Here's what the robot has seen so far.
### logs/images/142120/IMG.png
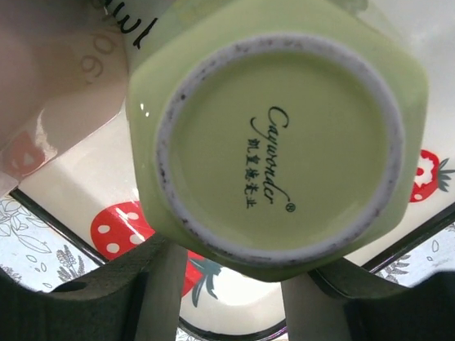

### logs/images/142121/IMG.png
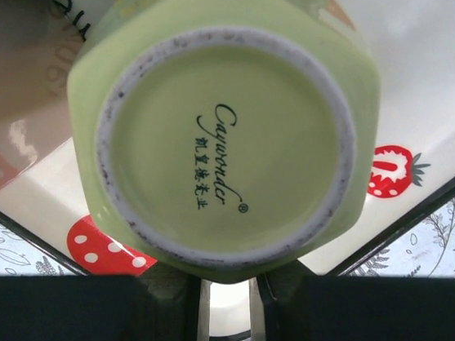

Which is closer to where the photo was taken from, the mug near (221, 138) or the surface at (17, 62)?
the mug near (221, 138)

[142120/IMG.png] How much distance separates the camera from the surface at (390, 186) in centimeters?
about 7.9 cm

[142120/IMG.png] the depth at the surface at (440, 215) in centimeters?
about 18.1 cm

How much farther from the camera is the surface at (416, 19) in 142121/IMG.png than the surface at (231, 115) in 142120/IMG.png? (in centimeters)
8.1 cm

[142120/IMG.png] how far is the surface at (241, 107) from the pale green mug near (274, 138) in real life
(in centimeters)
about 1.0 cm

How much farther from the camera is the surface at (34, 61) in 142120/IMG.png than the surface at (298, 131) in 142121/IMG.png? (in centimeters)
2.3 cm

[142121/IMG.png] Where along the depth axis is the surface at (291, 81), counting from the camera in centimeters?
about 6.9 cm

